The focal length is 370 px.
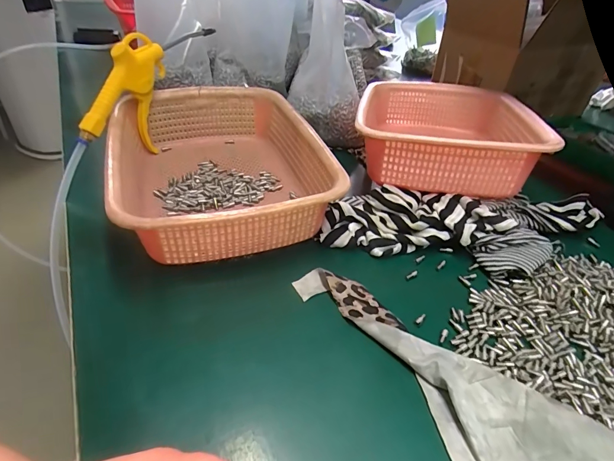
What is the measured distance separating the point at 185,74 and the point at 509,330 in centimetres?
55.6

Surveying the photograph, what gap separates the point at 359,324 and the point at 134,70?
0.391 m

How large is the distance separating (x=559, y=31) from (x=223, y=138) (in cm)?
53.4

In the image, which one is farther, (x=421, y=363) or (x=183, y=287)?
(x=183, y=287)

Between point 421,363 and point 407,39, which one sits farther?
point 407,39

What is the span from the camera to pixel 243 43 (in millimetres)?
612

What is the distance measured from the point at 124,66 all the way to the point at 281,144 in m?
0.205

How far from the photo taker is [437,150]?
1.261 ft

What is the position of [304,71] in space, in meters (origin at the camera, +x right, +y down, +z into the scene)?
(-0.003, -0.229, 0.533)

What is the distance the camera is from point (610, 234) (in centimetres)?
43.2

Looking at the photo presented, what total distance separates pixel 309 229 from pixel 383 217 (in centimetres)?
9.1

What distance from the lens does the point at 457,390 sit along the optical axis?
0.257 m

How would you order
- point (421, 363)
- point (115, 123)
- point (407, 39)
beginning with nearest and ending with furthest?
point (421, 363), point (115, 123), point (407, 39)

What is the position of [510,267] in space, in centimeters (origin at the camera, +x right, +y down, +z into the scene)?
(19.8, 3.6, 35.9)

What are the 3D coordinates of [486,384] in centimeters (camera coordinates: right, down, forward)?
(13.2, 11.3, 27.1)

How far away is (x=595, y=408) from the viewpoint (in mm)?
254

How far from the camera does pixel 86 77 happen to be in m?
1.036

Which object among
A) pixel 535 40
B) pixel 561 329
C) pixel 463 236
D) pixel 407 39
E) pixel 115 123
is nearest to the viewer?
pixel 561 329

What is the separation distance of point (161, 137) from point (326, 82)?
243 mm

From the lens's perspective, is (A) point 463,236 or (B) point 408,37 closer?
(A) point 463,236

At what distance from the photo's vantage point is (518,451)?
24.1 cm

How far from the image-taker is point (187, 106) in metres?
0.511

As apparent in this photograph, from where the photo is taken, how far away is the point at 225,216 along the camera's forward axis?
0.289m
